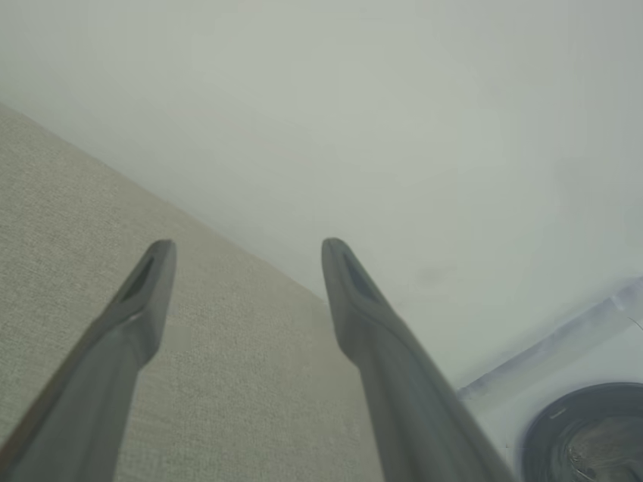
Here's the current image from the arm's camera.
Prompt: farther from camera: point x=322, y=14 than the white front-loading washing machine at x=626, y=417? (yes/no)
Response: no

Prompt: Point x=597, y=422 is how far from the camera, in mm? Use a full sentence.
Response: The distance from the camera to point x=597, y=422 is 1085mm.

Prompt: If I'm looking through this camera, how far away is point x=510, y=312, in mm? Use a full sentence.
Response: Relative to the camera, point x=510, y=312 sits at a depth of 1105mm.

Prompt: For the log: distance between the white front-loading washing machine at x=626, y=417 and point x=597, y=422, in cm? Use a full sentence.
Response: Measured point to point, the white front-loading washing machine at x=626, y=417 and point x=597, y=422 are 8.6cm apart.

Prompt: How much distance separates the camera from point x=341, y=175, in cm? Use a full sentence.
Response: The estimated depth of point x=341, y=175 from the camera is 70.6cm.

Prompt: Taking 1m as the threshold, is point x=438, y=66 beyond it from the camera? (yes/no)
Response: no

